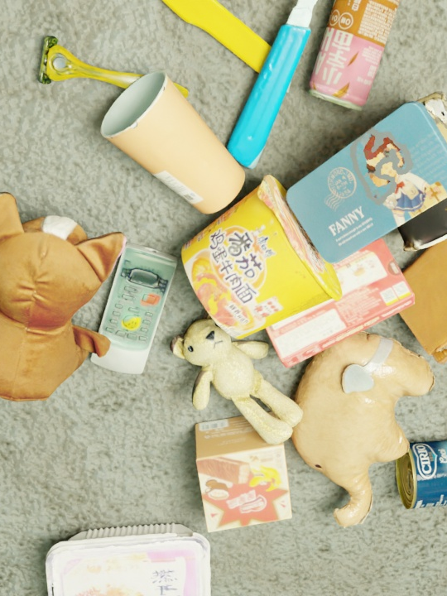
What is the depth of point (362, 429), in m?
0.80
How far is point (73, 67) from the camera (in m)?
0.69
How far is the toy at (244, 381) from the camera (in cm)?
78.7
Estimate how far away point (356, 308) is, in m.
0.78
